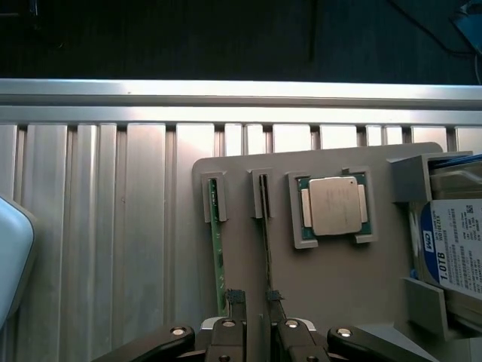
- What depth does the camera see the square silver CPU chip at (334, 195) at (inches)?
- 8.8 in.
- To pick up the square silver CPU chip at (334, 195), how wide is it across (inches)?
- 1.5 in.
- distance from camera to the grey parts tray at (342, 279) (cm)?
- 23.2 cm.
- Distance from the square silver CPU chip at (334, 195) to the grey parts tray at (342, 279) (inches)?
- 2.7 in.
